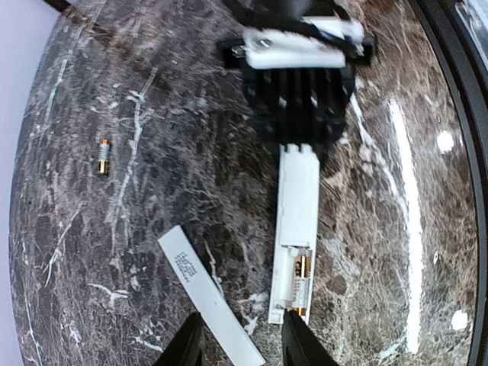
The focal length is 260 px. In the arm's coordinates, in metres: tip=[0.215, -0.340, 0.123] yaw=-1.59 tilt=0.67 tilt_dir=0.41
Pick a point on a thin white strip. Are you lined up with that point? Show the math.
Thin white strip: pixel (231, 335)
Where the gripper would land if it went straight down: (284, 279)
Gap right in the picture ≈ -0.050 m
Gap up in the picture ≈ -0.058 m
Picture right, in the arm's axes = (cos(yaw), sin(yaw)) = (cos(-1.59), sin(-1.59)) = (-0.019, -1.000)
Picture up, in the arm's axes = (-sin(yaw), cos(yaw)) = (1.000, -0.019)
Move = gap right * picture right + gap up * picture up = -0.050 * (-0.019, -1.000) + (-0.058) * (1.000, -0.019) = (-0.057, 0.051) m
Target = tip + move = (0.215, -0.340) + (-0.057, 0.051) = (0.158, -0.289) m
Distance to move = sqrt((-0.057)^2 + 0.051^2) = 0.076 m
Lined up (within 0.02 m)? 0.076 >= 0.02, so no
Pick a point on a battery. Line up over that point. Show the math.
Battery: pixel (104, 154)
Where the gripper would land if it went straight down: (284, 279)
Gap right in the picture ≈ -0.211 m
Gap up in the picture ≈ 0.127 m
Picture right, in the arm's axes = (cos(yaw), sin(yaw)) = (cos(-1.59), sin(-1.59)) = (-0.019, -1.000)
Picture up, in the arm's axes = (-sin(yaw), cos(yaw)) = (1.000, -0.019)
Move = gap right * picture right + gap up * picture up = -0.211 * (-0.019, -1.000) + 0.127 * (1.000, -0.019) = (0.131, 0.209) m
Target = tip + move = (0.215, -0.340) + (0.131, 0.209) = (0.346, -0.131) m
Distance to move = sqrt(0.131^2 + 0.209^2) = 0.247 m
Lined up already (within 0.02 m)? 0.247 >= 0.02, so no
